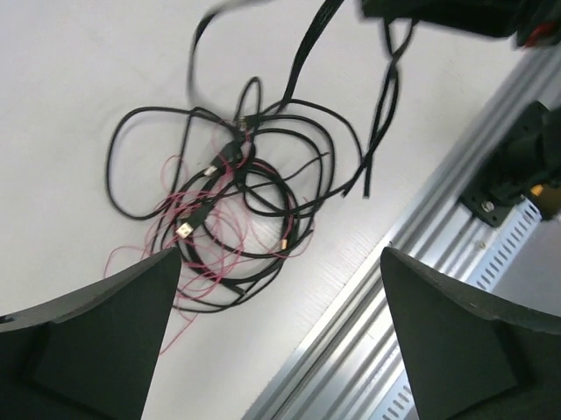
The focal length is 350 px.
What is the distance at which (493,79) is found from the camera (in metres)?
0.485

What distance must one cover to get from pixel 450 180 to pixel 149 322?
46.5cm

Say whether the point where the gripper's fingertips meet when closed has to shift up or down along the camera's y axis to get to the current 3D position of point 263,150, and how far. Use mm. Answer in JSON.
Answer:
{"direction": "up", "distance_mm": 108}

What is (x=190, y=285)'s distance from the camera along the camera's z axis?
419 mm

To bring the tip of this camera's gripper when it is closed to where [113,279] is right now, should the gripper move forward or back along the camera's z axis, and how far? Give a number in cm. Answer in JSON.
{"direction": "back", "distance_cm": 4.3}

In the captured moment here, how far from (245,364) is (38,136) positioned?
14.64 inches

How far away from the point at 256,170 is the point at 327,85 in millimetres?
153

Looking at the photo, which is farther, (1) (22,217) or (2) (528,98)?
(2) (528,98)

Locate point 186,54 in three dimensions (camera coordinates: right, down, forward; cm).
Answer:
(-11.0, -21.5, 43.7)

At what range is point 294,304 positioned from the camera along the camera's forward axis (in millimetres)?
434

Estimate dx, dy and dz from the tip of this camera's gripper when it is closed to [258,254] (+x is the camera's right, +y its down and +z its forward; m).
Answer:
(-0.017, 0.024, 0.282)

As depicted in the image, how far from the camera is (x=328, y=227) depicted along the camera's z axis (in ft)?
1.455

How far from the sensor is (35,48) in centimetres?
41.8

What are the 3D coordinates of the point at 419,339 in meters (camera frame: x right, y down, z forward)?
(0.047, 0.037, 0.108)

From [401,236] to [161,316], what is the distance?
1.286 feet

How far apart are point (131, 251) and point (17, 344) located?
373 millimetres

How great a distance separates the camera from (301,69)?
0.450 m

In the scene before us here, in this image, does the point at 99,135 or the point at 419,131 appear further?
the point at 419,131

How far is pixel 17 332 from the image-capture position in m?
0.063

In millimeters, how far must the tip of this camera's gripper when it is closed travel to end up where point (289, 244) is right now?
276

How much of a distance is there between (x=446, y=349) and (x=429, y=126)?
449mm

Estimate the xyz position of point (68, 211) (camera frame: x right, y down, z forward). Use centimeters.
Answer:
(-24.1, -1.3, 40.8)

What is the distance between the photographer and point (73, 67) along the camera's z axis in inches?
16.56

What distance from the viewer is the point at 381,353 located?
44.4 cm

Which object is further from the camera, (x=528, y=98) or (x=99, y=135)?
(x=528, y=98)
